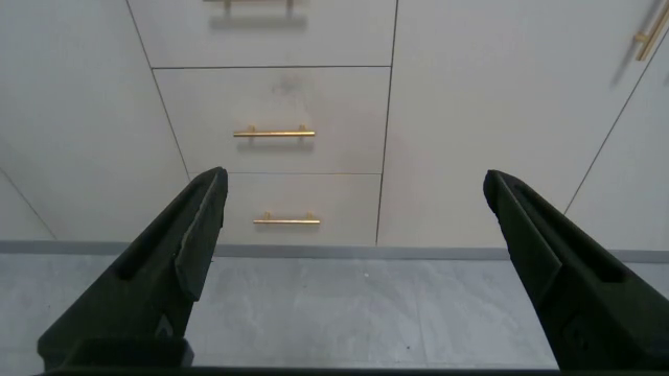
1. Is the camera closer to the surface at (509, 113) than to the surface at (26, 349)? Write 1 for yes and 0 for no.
1
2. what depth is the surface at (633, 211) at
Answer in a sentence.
Seen from the camera, the surface at (633, 211) lies at a depth of 82.8 cm.
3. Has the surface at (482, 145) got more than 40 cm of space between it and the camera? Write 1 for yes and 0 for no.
1
